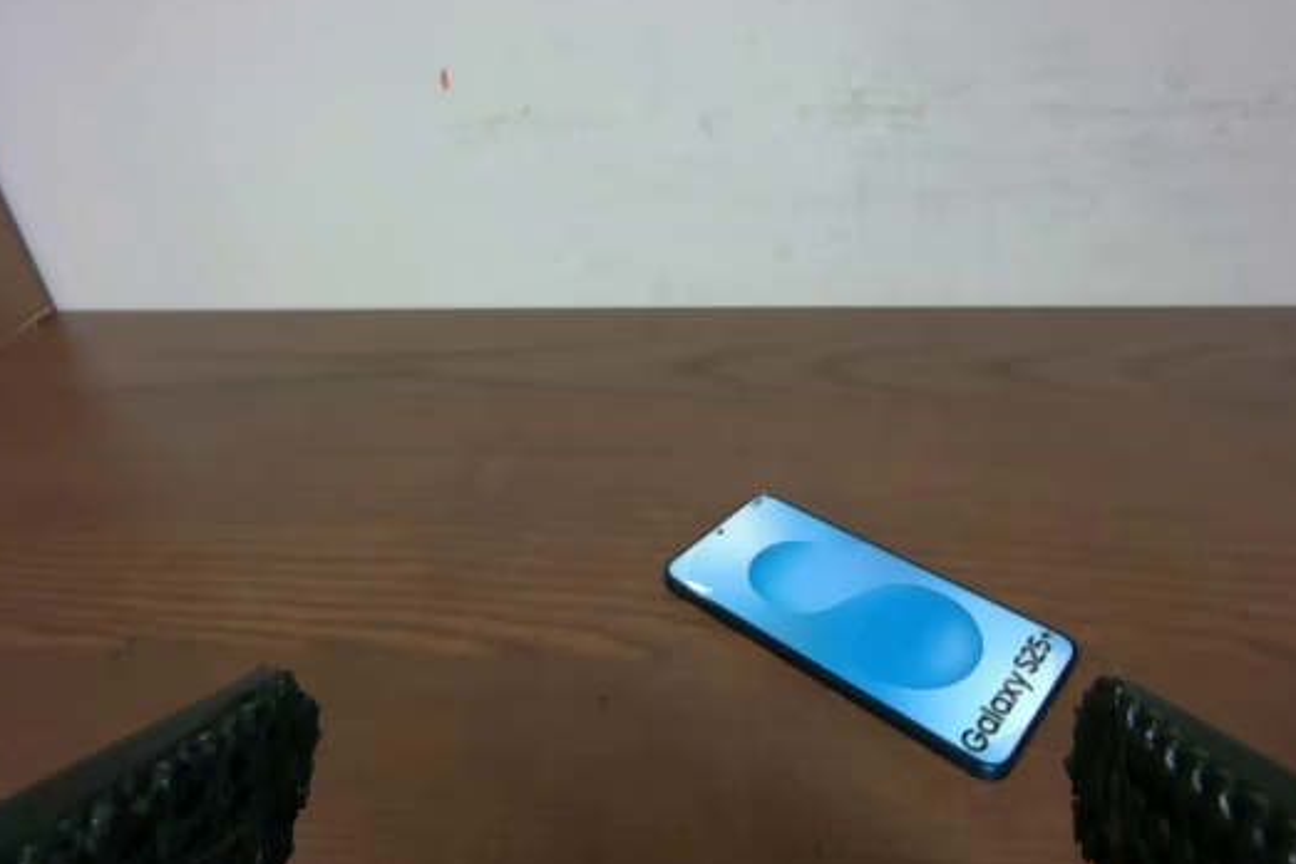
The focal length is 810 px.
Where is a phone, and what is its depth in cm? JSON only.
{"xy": [949, 664], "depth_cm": 30.3}
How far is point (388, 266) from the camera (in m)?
0.613
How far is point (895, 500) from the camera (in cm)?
40.3
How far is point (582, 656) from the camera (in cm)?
32.0
